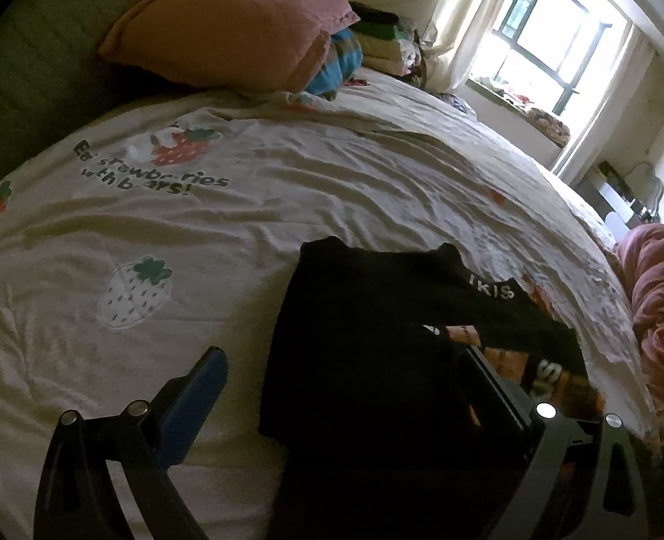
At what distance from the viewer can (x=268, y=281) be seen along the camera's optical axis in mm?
242

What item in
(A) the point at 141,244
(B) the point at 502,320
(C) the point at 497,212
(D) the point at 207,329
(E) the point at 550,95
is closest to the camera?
(D) the point at 207,329

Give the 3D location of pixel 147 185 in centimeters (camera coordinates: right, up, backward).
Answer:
(-21.3, 9.8, -26.6)

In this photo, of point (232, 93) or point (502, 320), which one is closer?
point (502, 320)

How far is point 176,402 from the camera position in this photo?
0.072 m

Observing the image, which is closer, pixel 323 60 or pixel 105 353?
pixel 105 353

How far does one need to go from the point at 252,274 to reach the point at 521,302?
346 millimetres

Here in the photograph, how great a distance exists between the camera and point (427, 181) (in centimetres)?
46.2

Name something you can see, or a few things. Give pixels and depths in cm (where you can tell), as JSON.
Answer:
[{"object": "pink pillow", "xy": [231, 34]}, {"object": "white strawberry-print bed sheet", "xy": [202, 236], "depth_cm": 24.5}, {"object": "small black sweater", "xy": [378, 347]}, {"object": "window", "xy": [544, 39]}]

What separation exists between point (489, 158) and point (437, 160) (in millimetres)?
480

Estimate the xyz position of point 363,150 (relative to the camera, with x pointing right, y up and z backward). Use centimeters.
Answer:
(5.3, 20.6, -45.9)

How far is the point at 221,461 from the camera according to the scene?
13.4 centimetres

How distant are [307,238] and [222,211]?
9.3 centimetres

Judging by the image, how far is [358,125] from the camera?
50.3 cm

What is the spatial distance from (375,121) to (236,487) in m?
0.600

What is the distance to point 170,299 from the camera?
0.198 metres

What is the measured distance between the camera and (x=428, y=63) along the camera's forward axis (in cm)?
181.8

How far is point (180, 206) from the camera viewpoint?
0.850ft
